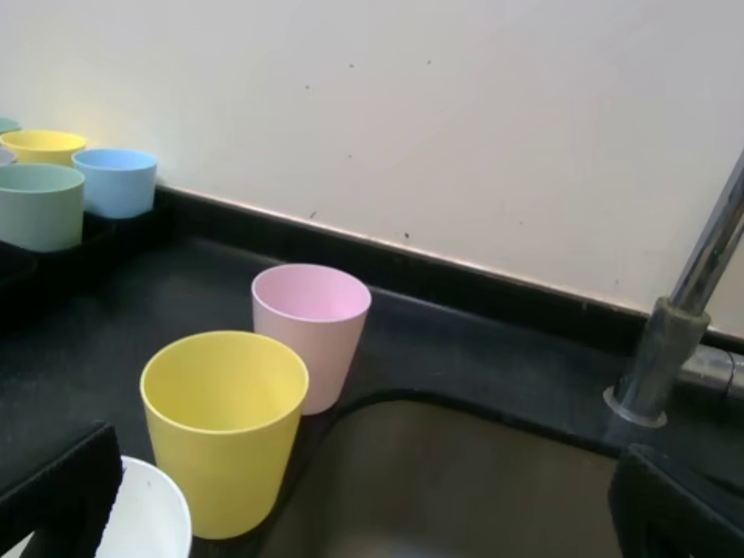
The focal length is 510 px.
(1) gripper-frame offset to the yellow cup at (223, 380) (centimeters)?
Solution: left: 8.2cm, down: 10.7cm, forward: 14.9cm
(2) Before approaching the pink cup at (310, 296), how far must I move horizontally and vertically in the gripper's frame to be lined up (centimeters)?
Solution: left: 4.3cm, down: 10.5cm
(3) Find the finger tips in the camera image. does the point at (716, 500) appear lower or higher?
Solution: lower
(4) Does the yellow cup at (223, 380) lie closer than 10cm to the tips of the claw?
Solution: no
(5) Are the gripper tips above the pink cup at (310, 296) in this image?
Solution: no
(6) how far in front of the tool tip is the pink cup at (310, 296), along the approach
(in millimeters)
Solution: 238mm
